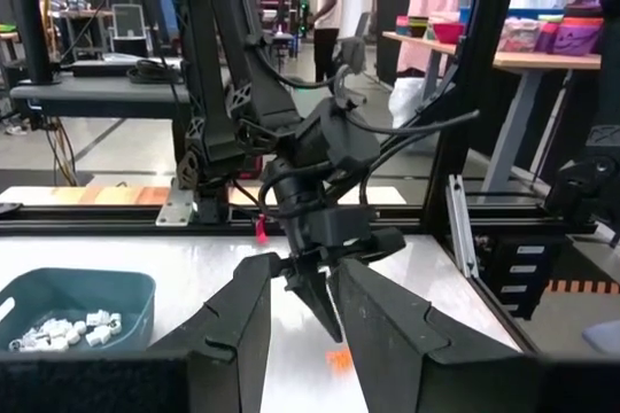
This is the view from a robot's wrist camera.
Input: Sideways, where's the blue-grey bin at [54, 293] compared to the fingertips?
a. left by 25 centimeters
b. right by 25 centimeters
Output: a.
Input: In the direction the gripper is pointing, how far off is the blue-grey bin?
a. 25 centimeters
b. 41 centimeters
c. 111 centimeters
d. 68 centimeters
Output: a.
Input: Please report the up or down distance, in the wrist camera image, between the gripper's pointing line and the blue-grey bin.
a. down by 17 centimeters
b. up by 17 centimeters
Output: a.
